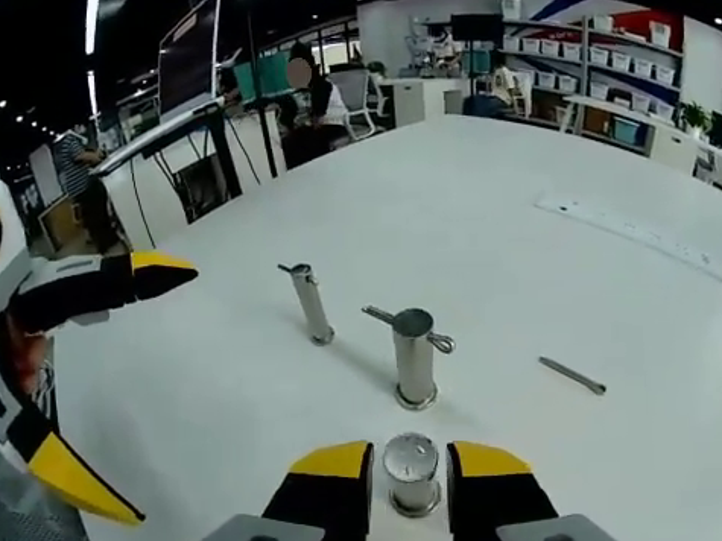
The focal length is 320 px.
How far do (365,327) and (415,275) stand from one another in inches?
2.82

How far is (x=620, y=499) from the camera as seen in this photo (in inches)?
3.78

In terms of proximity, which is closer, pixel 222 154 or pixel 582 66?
pixel 222 154

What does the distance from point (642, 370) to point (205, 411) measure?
0.32m

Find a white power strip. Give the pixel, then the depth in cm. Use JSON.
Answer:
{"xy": [631, 234], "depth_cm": 29.4}

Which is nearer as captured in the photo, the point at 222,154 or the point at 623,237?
the point at 623,237

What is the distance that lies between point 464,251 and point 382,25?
20.176 feet

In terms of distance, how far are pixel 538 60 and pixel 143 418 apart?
570.1 cm

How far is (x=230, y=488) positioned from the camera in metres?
0.14

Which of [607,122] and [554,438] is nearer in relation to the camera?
[554,438]

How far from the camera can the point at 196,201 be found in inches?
87.25

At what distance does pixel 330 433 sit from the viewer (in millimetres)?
171

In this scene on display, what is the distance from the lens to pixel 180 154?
159.9 centimetres

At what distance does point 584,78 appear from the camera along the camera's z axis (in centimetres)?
322.7

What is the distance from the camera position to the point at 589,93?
333.4 cm

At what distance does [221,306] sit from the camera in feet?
0.94

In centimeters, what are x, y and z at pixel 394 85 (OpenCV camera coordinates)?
(31.9, -206.6, 315.2)

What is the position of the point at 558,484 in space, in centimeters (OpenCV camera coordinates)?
(10.3, 11.2, 11.8)
